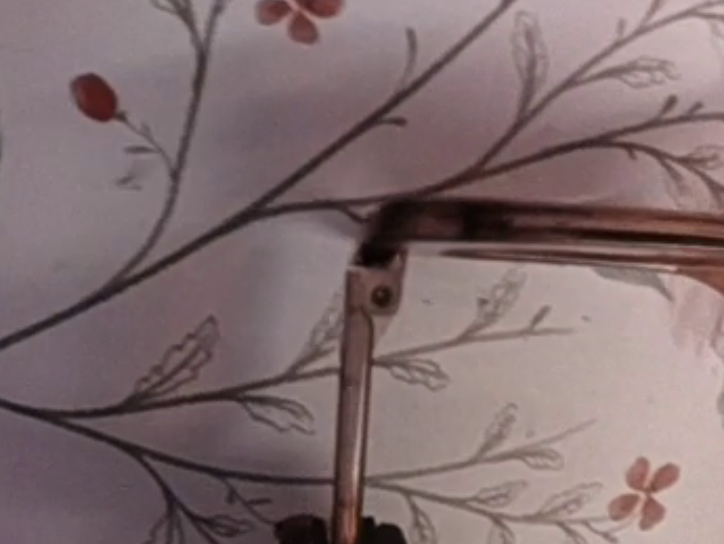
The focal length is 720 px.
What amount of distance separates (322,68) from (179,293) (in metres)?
0.039

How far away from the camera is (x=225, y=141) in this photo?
100mm

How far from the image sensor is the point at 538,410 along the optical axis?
11.4 cm

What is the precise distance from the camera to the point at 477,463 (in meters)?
0.112

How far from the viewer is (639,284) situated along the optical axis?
117 millimetres

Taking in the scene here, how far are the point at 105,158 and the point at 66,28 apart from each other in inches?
0.80

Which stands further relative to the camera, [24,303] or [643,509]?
[643,509]

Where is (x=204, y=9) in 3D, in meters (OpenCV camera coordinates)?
(-0.023, -0.038, 0.097)

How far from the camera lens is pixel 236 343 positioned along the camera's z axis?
0.335ft

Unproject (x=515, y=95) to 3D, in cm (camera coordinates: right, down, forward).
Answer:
(2.4, -2.8, 10.9)

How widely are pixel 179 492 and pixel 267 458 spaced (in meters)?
0.014

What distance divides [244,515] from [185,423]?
1.7cm

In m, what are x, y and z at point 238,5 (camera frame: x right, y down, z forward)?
(-0.018, -0.039, 0.098)

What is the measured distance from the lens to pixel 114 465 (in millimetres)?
99

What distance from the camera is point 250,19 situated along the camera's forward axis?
0.099 meters

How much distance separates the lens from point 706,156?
119 millimetres

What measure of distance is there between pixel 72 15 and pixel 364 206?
0.052m

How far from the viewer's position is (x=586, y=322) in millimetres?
115

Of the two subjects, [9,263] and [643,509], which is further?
[643,509]

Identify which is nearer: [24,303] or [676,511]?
[24,303]
